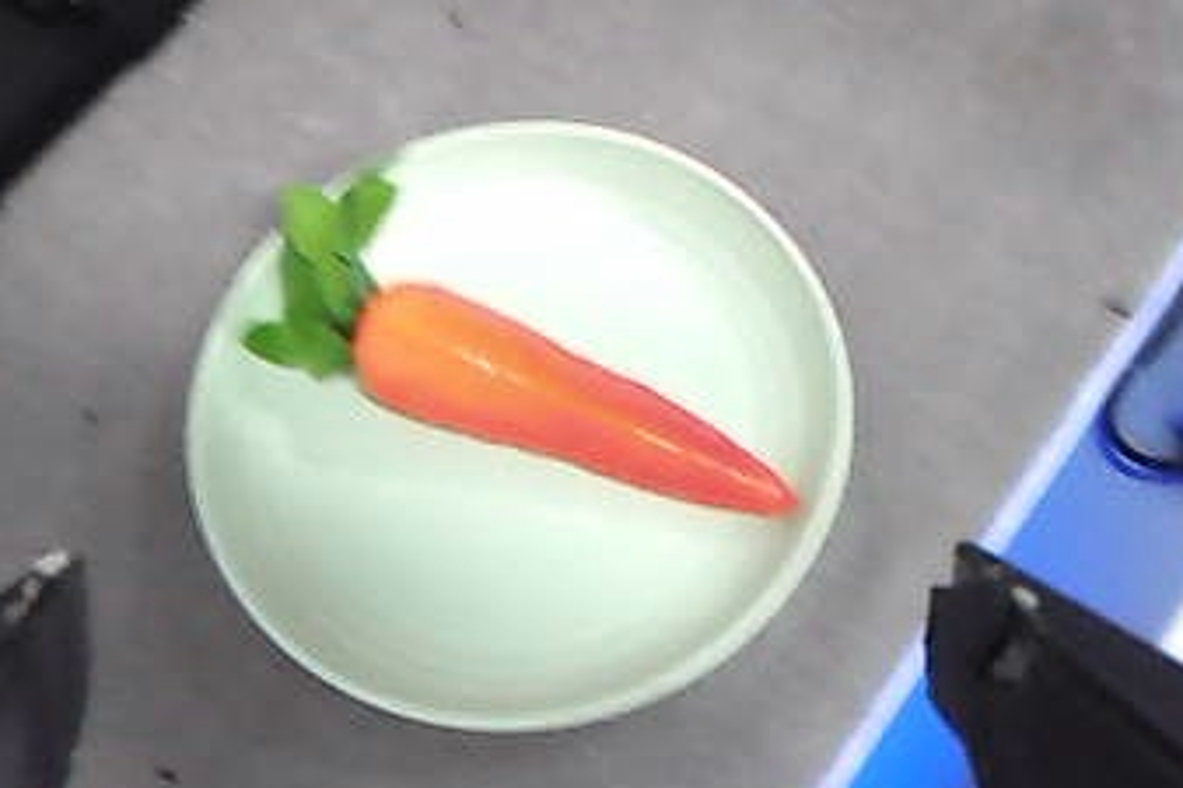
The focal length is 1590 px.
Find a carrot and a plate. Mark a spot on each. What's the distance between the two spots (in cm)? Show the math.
Carrot: at (432, 351), depth ~ 47.6 cm
Plate: at (470, 586), depth ~ 47.9 cm
Gap in the image plane ~ 7.2 cm
Depth gap = 47.9 - 47.6 = 0.3 cm
Distance = sqrt(gap in the image plane**2 + depth gap**2) = sqrt(7.2**2 + 0.3**2) = 7.2 cm
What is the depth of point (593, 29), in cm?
57.9
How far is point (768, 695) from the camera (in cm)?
45.8
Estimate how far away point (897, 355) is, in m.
0.504
